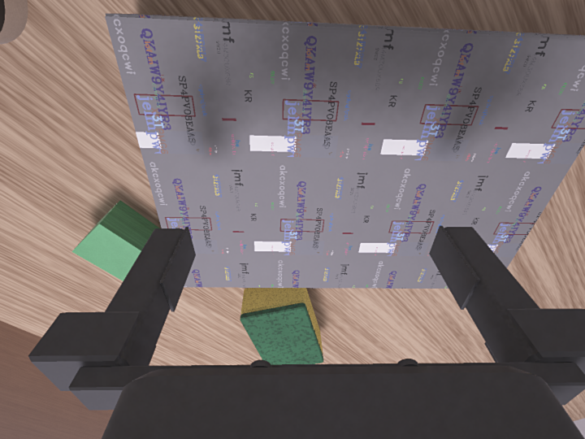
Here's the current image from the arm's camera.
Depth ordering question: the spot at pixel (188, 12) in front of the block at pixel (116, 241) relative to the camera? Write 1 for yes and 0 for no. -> 1
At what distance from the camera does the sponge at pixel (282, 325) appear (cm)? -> 24.5 cm.
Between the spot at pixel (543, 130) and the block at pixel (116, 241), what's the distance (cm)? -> 26.2 cm.
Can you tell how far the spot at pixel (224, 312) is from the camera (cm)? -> 28.7 cm.
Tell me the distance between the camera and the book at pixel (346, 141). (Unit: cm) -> 15.7 cm.
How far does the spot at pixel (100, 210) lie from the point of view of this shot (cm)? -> 21.6 cm.
